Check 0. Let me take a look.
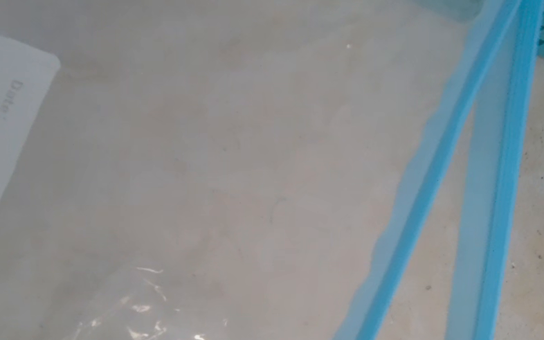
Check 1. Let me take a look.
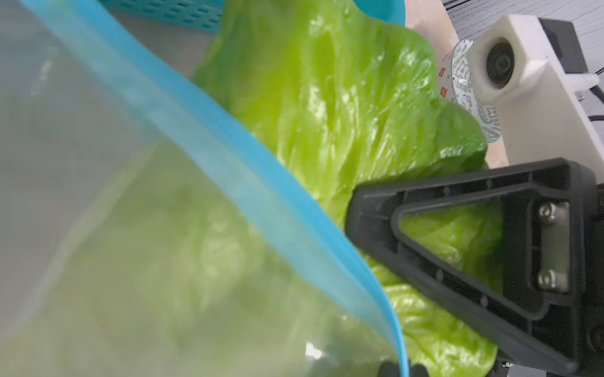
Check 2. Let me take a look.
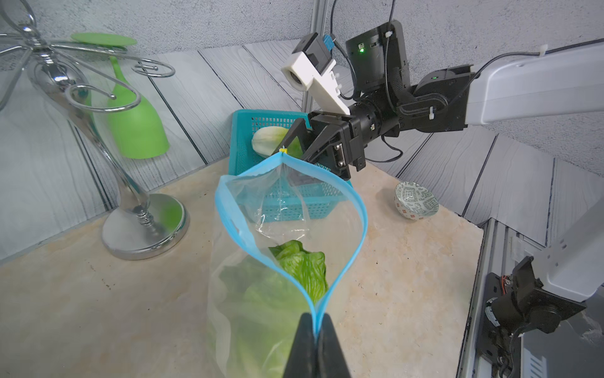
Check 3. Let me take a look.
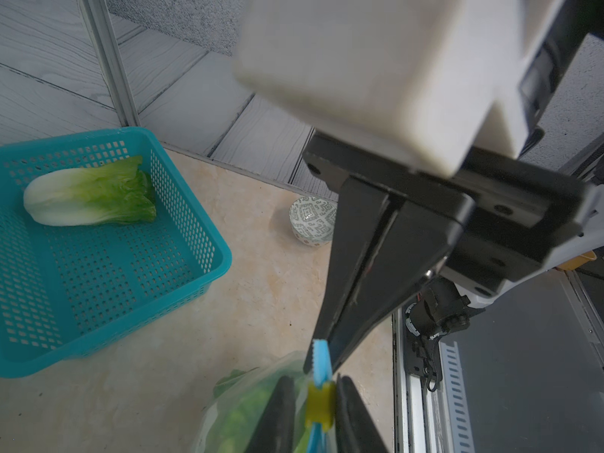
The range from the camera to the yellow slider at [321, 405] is 3.4 in.
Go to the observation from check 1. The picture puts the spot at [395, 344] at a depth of 3.5 in.
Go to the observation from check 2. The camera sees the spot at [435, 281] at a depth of 18.1 in.
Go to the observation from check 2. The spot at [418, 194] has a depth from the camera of 22.8 in.
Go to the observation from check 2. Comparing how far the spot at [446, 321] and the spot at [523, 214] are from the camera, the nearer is the spot at [446, 321].
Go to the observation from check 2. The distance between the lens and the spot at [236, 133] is 20.4 in.
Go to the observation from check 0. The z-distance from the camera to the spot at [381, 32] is 11.8 in.
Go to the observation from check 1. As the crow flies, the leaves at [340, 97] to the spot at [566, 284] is 3.3 in.
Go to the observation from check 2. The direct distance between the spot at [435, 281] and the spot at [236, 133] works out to 21.8 in.
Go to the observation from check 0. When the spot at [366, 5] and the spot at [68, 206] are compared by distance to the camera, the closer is the spot at [68, 206].
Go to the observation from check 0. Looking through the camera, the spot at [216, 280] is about 9.9 in away.
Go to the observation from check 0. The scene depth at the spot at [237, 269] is 10.0 in.
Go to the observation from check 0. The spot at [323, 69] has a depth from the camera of 11.4 in.
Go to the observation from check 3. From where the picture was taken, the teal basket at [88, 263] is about 16.2 in away.
